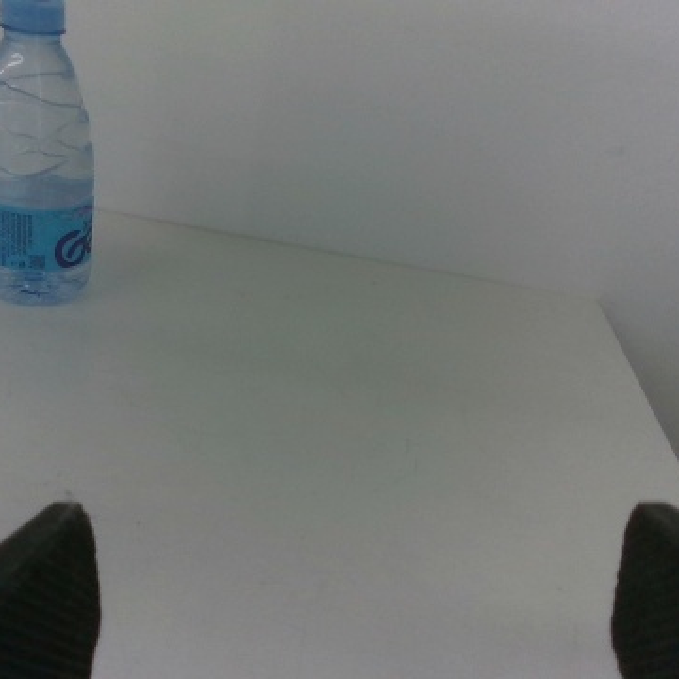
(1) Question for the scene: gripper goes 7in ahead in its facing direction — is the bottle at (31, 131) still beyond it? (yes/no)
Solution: yes
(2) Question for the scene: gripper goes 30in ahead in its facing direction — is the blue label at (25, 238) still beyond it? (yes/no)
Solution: no
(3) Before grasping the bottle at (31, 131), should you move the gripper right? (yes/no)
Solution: no
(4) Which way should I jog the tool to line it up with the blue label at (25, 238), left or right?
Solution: left
